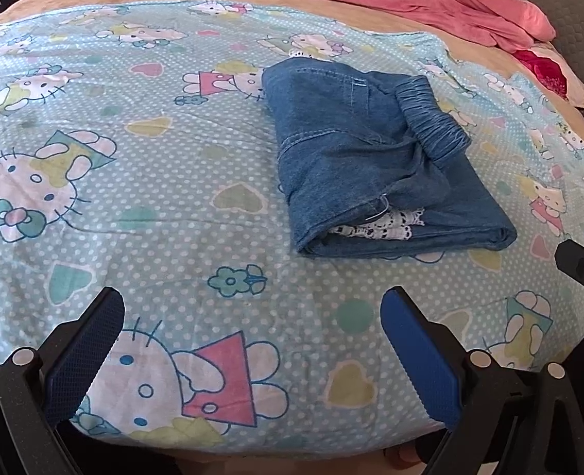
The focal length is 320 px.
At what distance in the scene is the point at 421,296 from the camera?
18.4 cm

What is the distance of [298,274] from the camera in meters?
0.174

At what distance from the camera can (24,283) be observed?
0.130 m

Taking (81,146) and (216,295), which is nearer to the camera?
(216,295)

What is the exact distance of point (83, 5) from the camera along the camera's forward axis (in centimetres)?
37.0

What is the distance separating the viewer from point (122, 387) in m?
0.128

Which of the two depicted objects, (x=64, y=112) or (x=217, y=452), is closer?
(x=217, y=452)

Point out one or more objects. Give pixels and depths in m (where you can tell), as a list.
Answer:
- light blue sheet (127,164): 0.192 m
- grey padded headboard (581,15)

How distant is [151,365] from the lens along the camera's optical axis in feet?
0.449

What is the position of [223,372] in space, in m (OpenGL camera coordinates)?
(-0.032, -0.067, -0.144)

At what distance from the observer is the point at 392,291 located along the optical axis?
0.111 meters

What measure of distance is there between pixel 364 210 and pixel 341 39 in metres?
0.384

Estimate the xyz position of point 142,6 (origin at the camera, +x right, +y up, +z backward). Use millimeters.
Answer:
(-251, 402, -399)

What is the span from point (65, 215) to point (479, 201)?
0.307m

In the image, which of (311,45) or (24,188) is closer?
(24,188)

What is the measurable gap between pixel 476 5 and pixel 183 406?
4.473 ft

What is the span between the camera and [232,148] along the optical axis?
22.4 centimetres

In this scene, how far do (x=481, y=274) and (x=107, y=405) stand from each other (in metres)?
0.247
